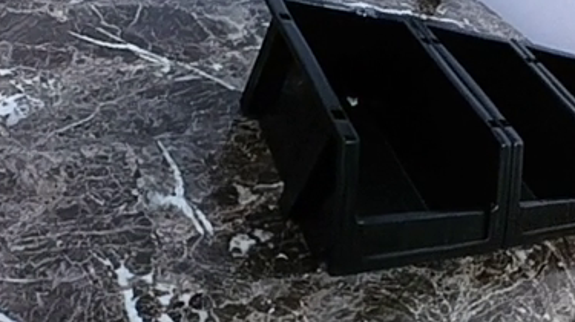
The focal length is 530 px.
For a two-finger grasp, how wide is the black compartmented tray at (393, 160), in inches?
Probably around 6.4 inches.
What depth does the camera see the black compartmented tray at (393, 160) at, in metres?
About 0.376 metres from the camera.
